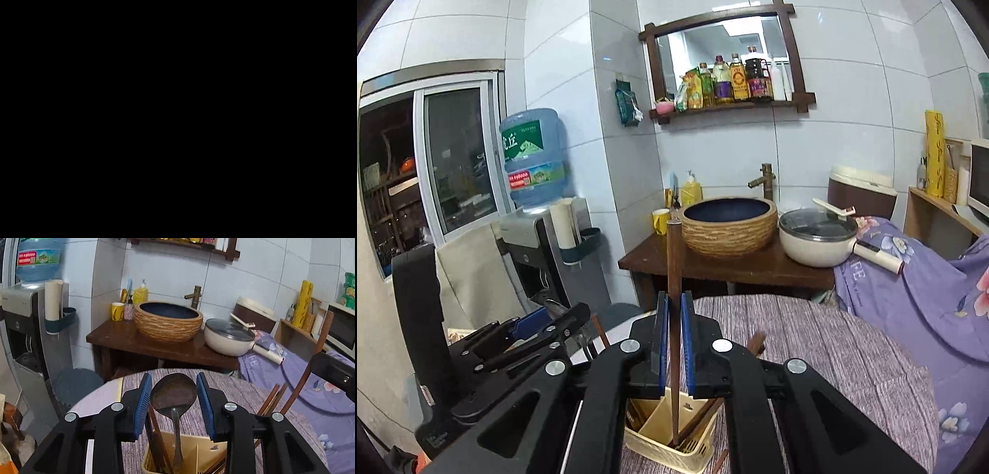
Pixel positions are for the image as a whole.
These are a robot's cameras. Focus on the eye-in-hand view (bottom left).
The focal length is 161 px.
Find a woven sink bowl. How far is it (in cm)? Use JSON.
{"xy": [168, 321], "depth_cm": 72.5}
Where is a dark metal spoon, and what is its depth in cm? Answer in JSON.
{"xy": [174, 393], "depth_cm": 11.6}
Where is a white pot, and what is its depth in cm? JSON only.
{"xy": [230, 337], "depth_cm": 72.4}
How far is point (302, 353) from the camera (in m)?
0.883
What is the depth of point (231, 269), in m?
1.017
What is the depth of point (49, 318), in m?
0.541
